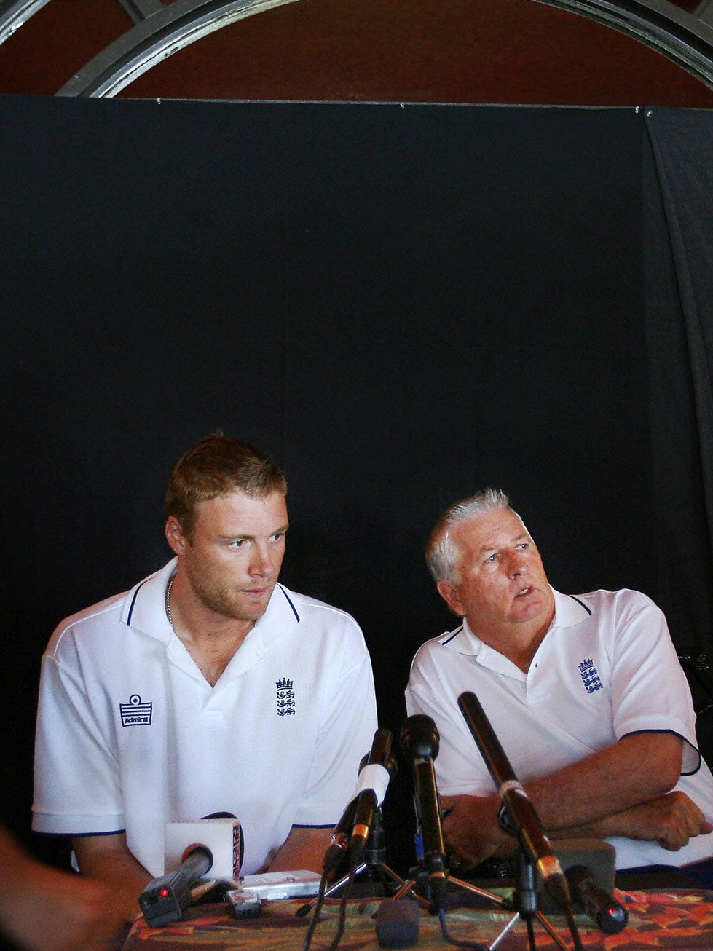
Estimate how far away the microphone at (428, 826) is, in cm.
143.8
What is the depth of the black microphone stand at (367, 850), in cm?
150.7
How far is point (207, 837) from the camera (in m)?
1.896
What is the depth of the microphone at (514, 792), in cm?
133.0
